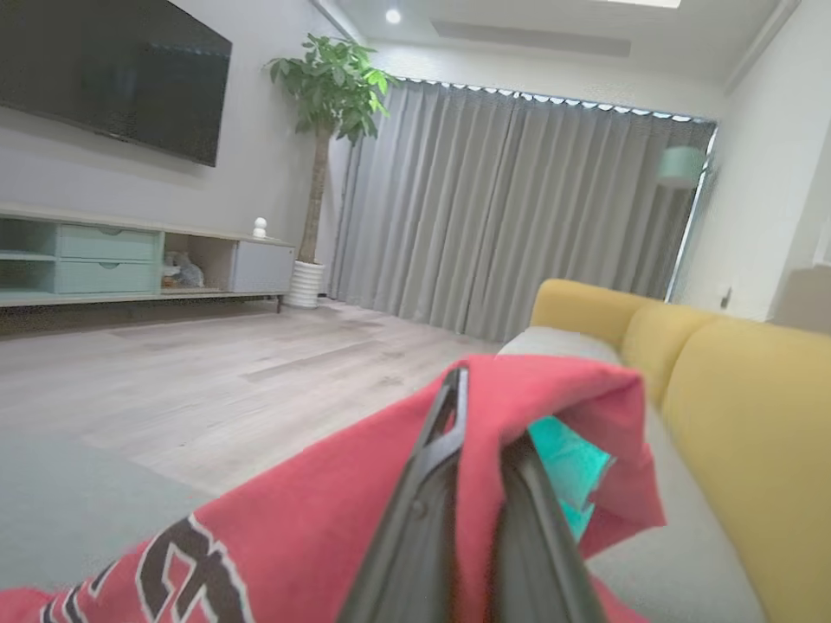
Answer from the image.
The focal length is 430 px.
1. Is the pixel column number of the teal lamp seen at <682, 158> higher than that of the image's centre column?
Yes.
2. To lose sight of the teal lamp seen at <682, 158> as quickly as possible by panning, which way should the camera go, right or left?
Left.
